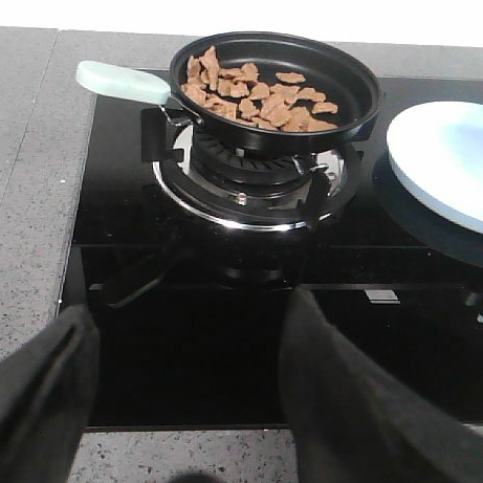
- With left and right reversed by mistake, which of the meat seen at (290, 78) or the pale green handle would be picked as 'the one on the right'?
= the pale green handle
- If the meat stays put and the pale green handle is nudged so they separate, which way is the pale green handle nudged, right or left, as the camera sees it?
= left
